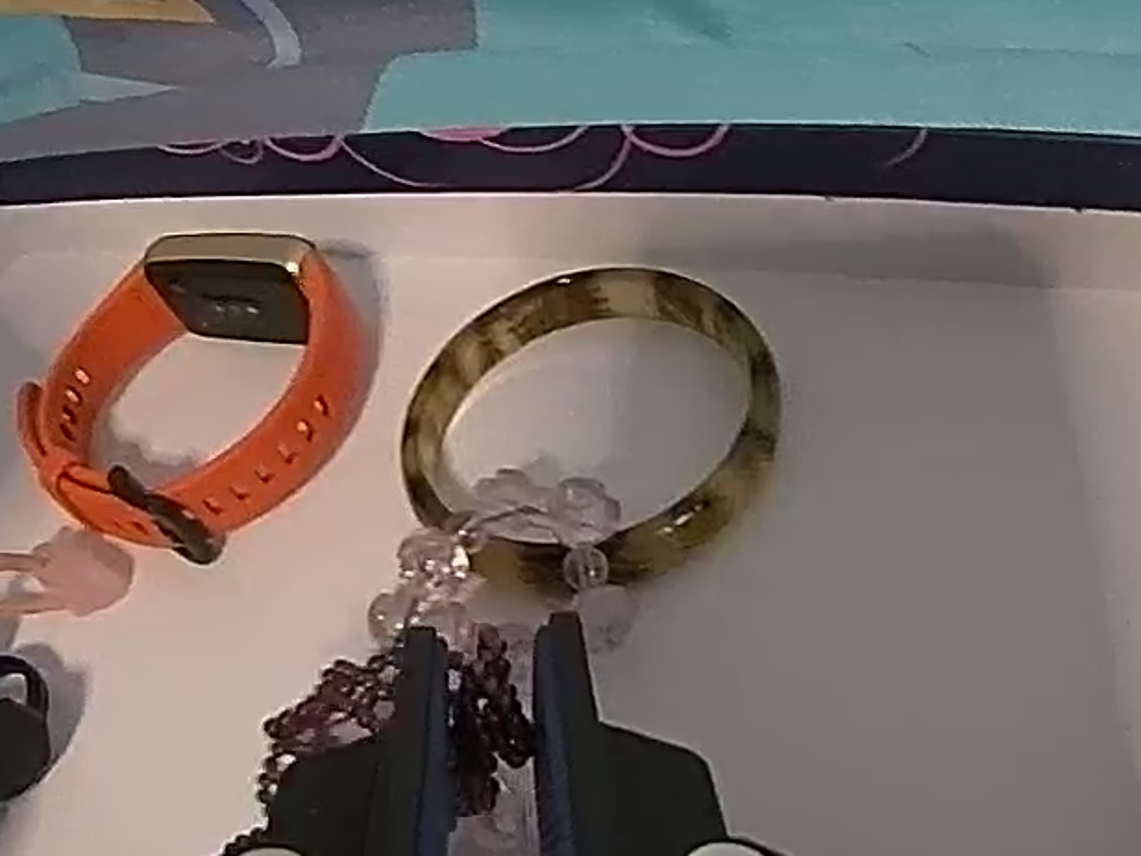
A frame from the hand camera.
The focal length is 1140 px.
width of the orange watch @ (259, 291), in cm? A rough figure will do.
6 centimeters
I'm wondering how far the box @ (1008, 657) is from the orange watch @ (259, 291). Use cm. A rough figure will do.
15 centimeters
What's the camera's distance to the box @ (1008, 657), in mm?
135 millimeters
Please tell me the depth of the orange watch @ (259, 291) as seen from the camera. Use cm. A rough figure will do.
21 centimeters
